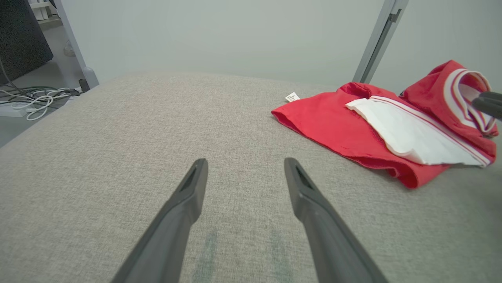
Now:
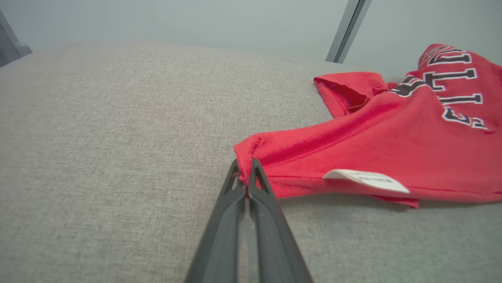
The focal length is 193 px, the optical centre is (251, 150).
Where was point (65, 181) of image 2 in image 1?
[168, 172]
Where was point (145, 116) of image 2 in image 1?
[214, 131]
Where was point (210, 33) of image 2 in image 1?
[246, 63]
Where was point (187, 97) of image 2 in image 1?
[242, 118]
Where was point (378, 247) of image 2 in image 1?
[396, 233]
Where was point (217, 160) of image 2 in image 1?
[271, 164]
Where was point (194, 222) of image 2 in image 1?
[259, 204]
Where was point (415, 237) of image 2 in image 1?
[427, 228]
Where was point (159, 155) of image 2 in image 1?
[229, 158]
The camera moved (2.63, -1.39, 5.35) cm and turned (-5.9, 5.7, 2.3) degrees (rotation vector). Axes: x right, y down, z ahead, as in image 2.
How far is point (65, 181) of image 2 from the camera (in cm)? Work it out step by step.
Match in image 1: (168, 172)
Lens distortion: too large to triangulate
Depth ≈ 12.1 cm
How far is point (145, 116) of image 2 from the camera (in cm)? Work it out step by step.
Match in image 1: (214, 131)
Lens distortion: small
Corrected for the turn = (214, 131) rotated by (5.9, -5.7, -2.3) degrees = (192, 112)
Shift in x = 192 - 145 = 47 px
Pixels from centre = 192 - 251 = -59 px
Depth = (focal length * move right - pixels from centre * move ahead) / shift = (193 * 2.63 - (-59) * 5.35) / 47 = (507.59 - (-315.65)) / 47 = 823.24 / 47 = 17.5 cm
